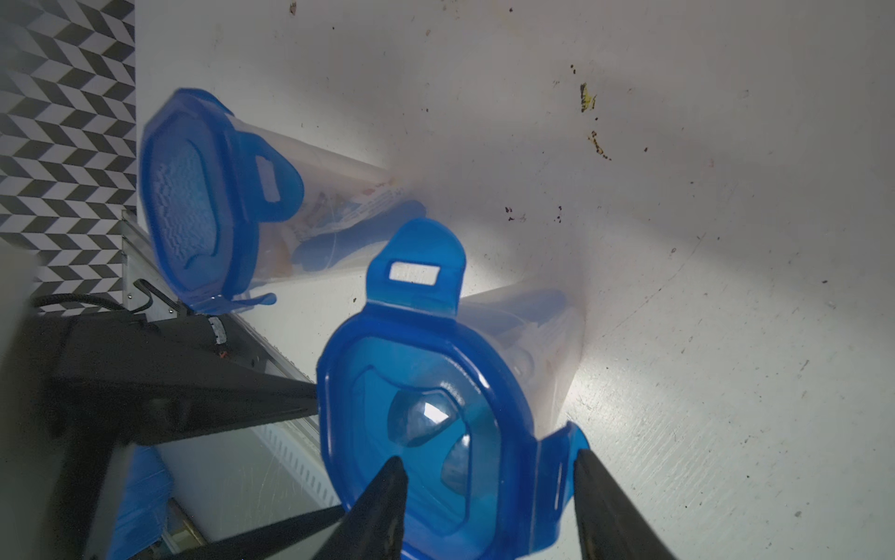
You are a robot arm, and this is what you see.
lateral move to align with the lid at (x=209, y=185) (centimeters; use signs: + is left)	+11.0
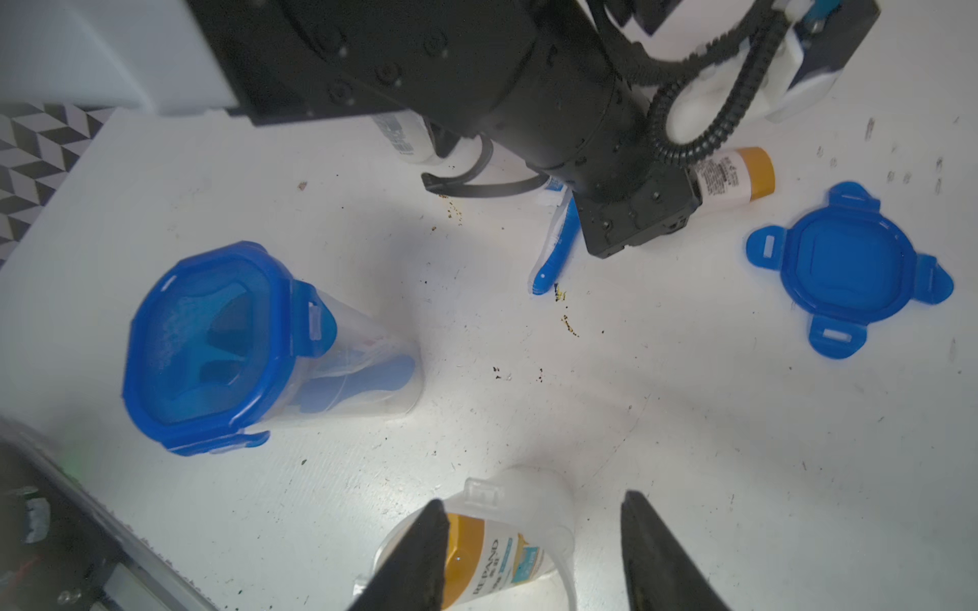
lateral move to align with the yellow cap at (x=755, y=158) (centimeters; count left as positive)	-17.7
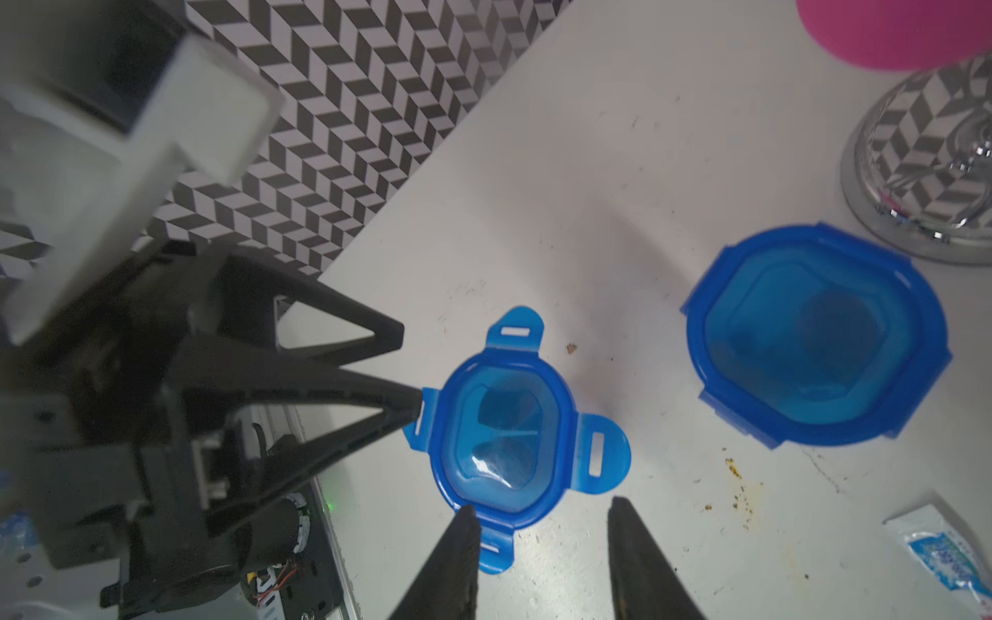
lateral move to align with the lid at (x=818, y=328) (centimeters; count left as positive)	-11.7
